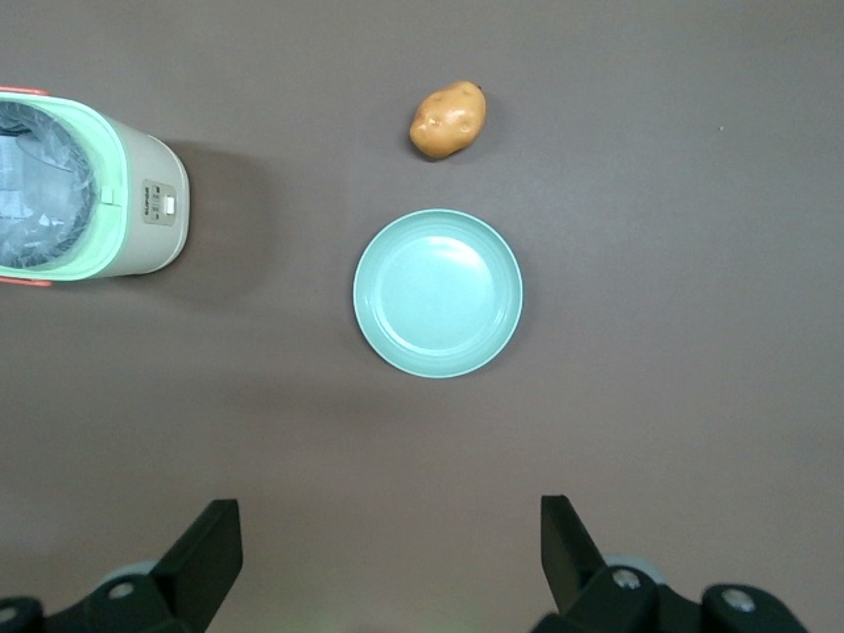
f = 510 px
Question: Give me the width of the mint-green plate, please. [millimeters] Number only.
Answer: 197

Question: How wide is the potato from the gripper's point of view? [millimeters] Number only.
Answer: 89

